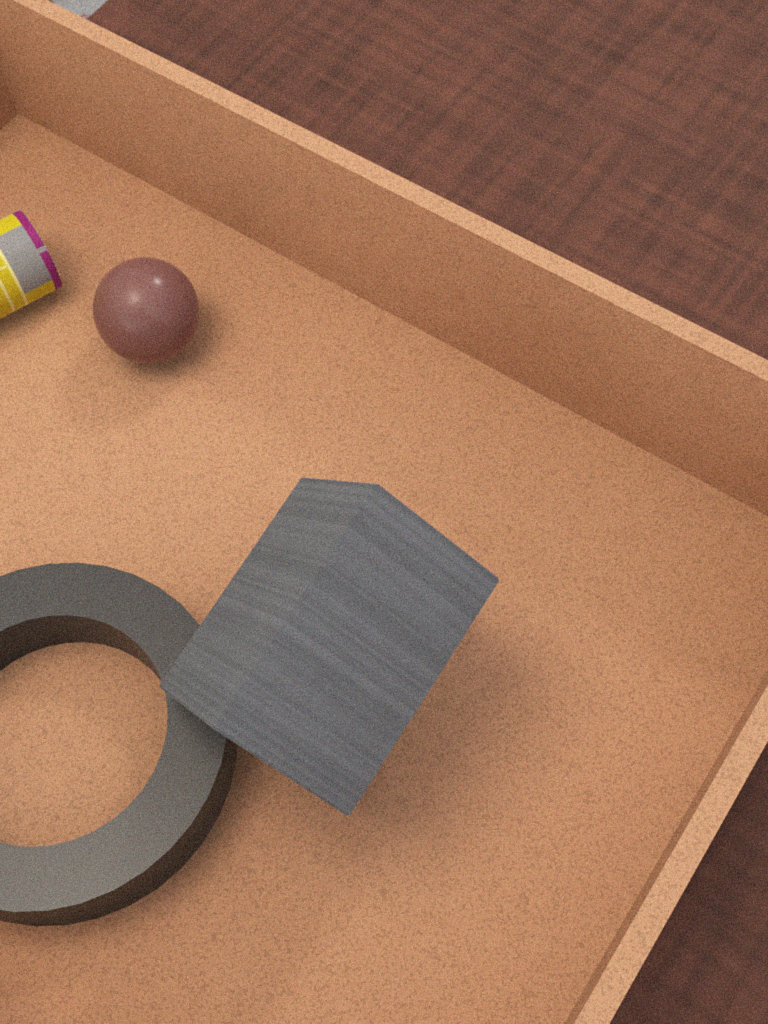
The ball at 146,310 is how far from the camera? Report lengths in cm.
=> 46.8 cm.
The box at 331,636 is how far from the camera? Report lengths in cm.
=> 35.6 cm.
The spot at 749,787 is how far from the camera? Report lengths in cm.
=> 42.0 cm.
